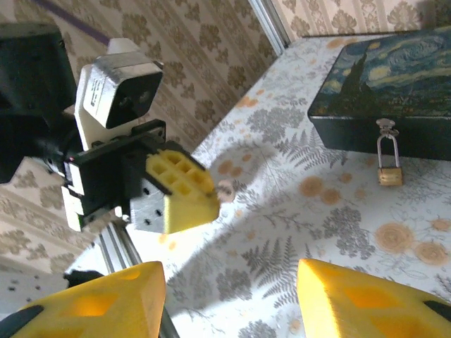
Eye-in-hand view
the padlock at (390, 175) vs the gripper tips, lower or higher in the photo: higher
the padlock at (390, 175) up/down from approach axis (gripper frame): down by 4 inches
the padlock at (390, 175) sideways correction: right by 9 inches
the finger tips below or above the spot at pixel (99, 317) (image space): above
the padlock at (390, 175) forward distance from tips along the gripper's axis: 10 inches
